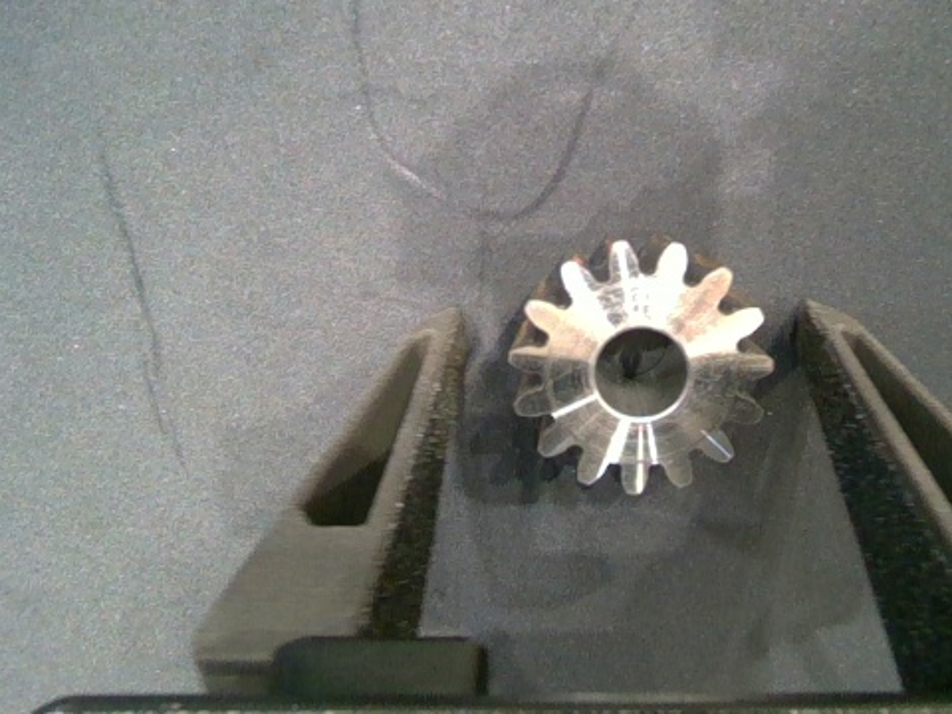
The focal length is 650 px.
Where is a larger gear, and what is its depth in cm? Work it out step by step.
Location: (643, 369)
Endpoints: (518, 367), (772, 367)
Apparent size = 772 - 518 = 254 px
Physical size ~ 3.9 cm
Depth = focal length * physical size / apparent size = 650 * 3.9 / 254 = 10.0 cm
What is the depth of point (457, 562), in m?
0.139
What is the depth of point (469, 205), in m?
0.120
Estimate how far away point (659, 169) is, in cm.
11.8
